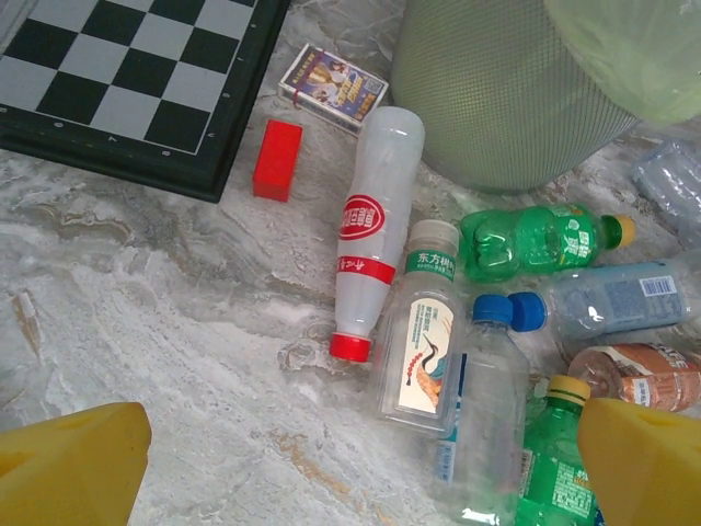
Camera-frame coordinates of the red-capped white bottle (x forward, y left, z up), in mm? (343, -28, 97)
